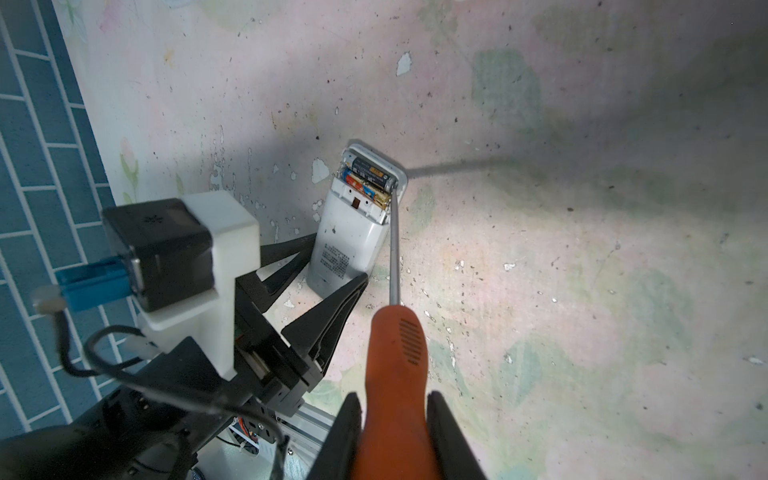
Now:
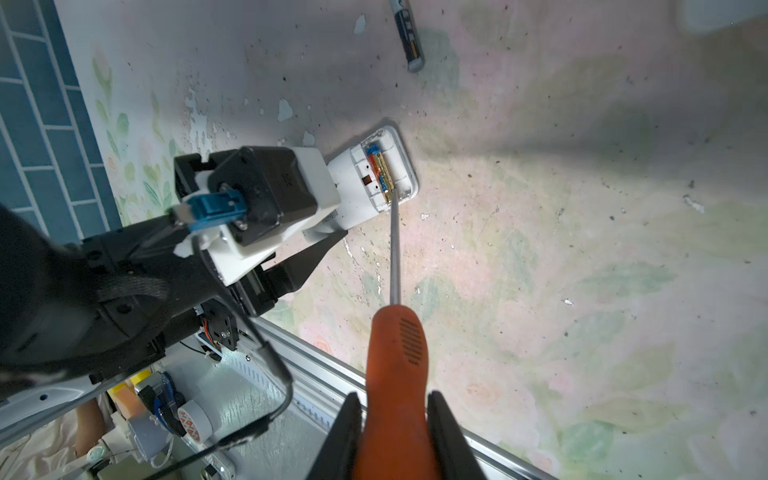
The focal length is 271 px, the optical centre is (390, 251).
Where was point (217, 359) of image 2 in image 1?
[254, 452]
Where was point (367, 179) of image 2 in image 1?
moved
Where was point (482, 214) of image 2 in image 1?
[595, 254]
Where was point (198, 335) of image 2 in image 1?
[233, 426]
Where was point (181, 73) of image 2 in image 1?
[206, 152]
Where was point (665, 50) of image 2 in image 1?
out of view
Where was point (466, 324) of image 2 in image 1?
[587, 399]
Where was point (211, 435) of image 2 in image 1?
out of view
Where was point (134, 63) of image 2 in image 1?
[159, 152]
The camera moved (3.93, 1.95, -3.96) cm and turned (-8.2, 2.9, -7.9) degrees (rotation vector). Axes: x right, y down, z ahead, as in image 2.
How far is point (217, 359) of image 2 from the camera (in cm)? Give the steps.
Match in image 1: (254, 452)
Lens distortion: small, but non-square pixels can throw off triangulation
Estimated depth ≈ 49.1 cm
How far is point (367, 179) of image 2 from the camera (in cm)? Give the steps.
Match in image 1: it moved, so can't triangulate
Estimated depth ≈ 22.1 cm
